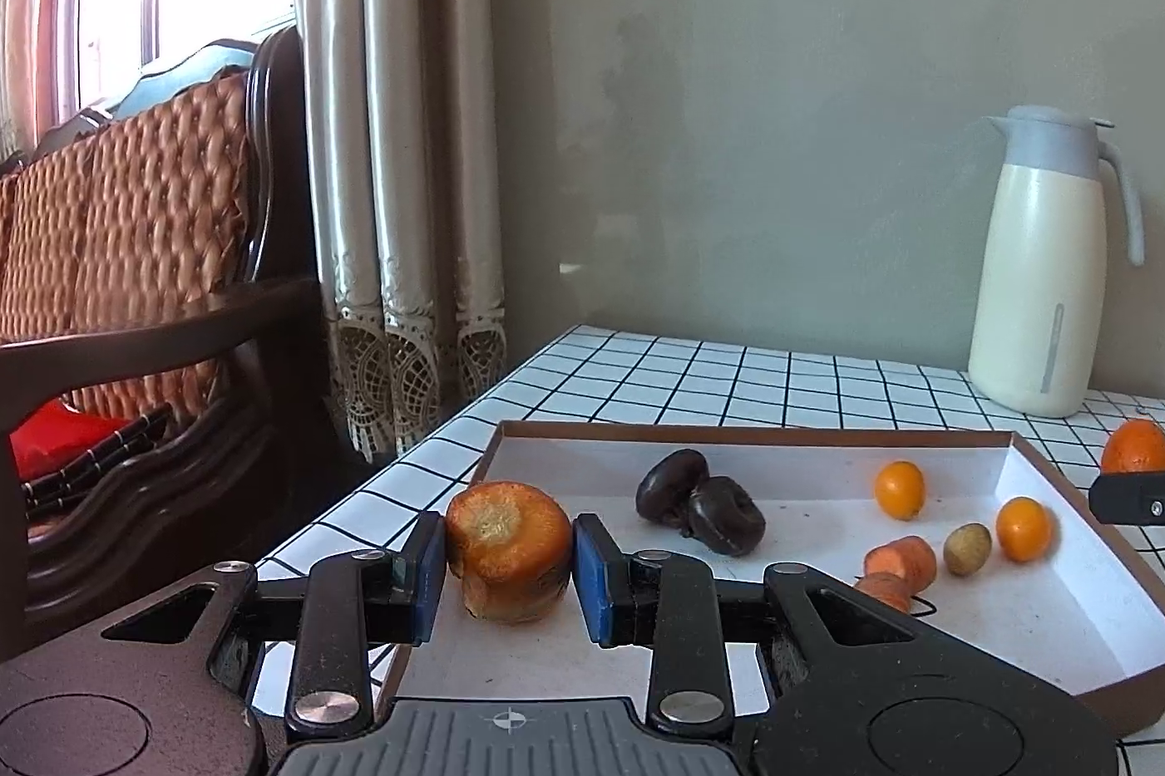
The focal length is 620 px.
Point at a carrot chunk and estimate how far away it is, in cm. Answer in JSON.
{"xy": [509, 547], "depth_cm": 13.7}
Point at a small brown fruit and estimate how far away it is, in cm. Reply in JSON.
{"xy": [966, 549], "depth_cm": 24.3}
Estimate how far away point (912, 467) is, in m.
0.305
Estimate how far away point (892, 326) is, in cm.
56.8
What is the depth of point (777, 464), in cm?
33.3
